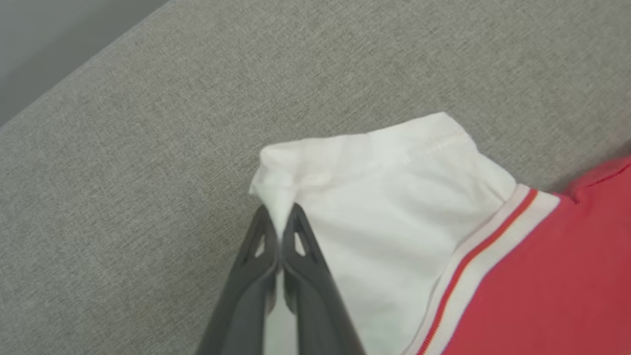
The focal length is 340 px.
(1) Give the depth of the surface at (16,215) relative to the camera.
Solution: 15.2 centimetres.
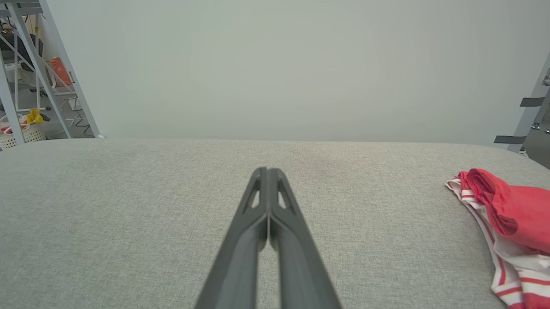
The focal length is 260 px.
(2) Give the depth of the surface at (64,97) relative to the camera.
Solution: 224.4 centimetres.
